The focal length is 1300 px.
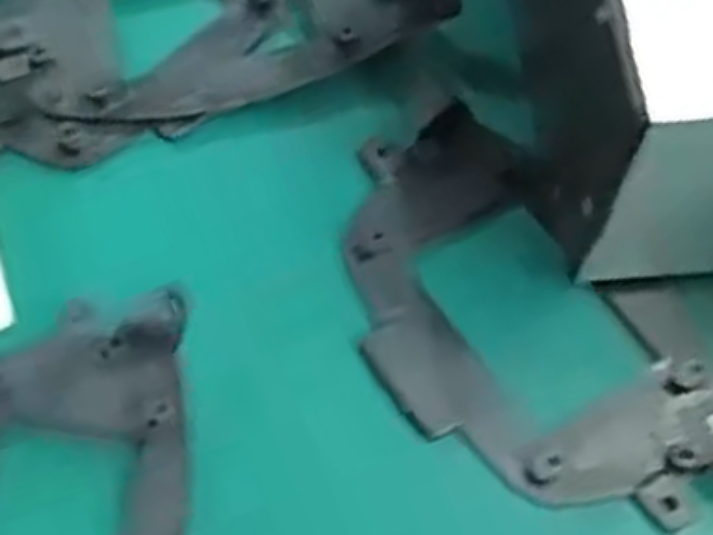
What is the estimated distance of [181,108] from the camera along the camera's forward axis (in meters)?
0.343

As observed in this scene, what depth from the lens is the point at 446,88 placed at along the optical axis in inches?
13.93

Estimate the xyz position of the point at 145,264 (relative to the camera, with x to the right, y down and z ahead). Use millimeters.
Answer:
(-52, -1, 319)

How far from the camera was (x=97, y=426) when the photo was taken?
30.4 centimetres

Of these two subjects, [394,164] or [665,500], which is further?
[394,164]

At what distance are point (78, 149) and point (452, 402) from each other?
117 millimetres

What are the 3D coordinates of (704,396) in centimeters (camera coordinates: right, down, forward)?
(7.8, 2.9, 31.5)

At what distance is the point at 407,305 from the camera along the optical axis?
1.059 feet

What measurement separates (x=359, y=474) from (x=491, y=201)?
7.8cm

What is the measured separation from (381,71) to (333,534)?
0.416 ft

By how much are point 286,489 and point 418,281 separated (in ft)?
0.199

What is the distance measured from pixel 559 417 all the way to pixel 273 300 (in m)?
0.072

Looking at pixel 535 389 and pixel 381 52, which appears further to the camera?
pixel 381 52

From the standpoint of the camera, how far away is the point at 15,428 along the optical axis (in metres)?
0.305

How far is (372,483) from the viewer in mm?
309

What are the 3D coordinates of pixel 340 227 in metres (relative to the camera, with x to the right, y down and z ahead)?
(-0.004, -0.010, 0.333)

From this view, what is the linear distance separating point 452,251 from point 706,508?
0.081 m

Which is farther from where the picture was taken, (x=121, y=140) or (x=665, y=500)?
(x=121, y=140)

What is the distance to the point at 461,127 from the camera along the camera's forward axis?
34.8 cm

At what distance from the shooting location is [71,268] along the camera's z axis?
32.0 cm

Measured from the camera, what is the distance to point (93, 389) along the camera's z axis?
0.307 m
